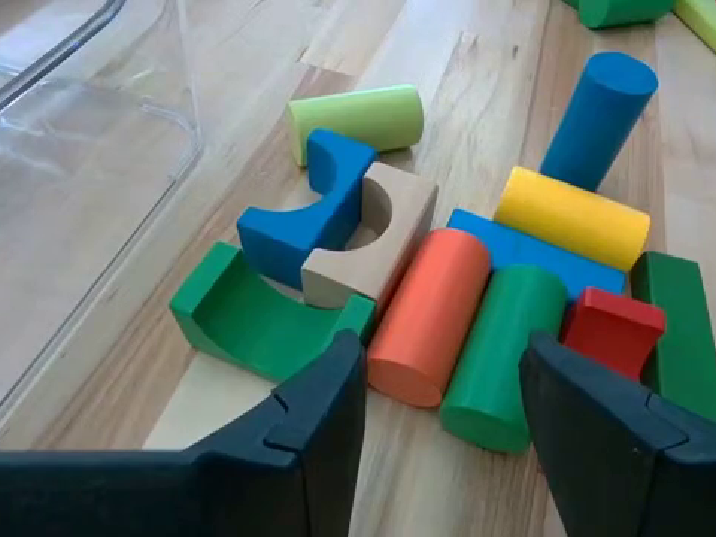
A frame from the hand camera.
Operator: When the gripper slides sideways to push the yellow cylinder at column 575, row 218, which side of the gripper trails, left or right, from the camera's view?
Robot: Left.
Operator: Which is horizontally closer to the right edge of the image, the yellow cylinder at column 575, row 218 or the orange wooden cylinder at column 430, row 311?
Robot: The yellow cylinder.
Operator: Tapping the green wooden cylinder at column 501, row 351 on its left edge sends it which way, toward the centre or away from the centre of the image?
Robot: Away from the centre.
